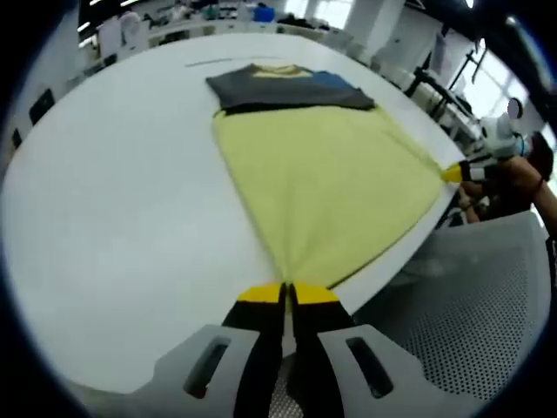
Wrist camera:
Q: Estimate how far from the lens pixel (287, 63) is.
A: 40.2 cm.
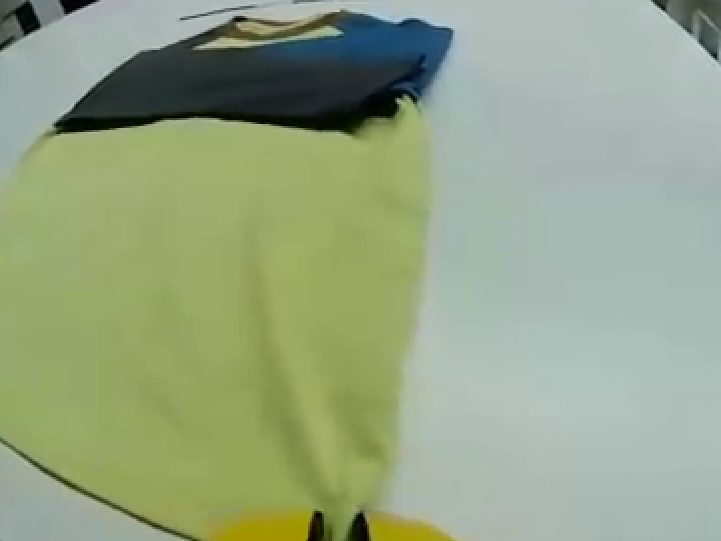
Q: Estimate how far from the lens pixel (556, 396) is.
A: 12.6 cm.
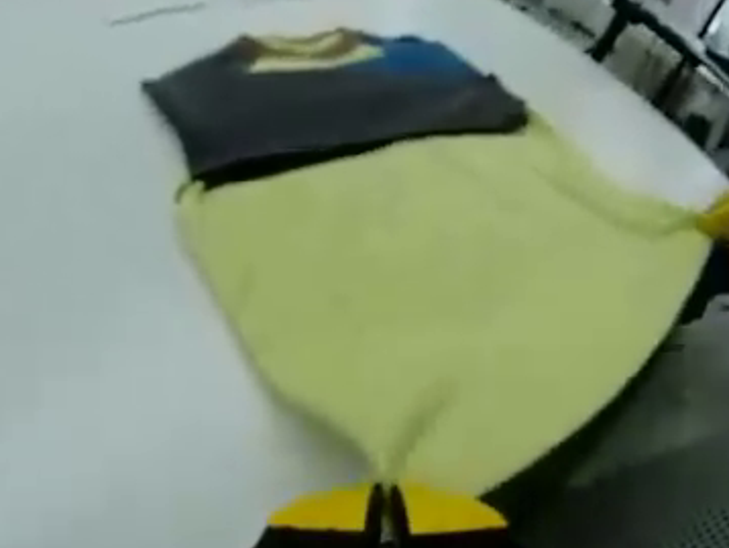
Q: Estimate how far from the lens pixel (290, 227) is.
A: 24.4 cm.
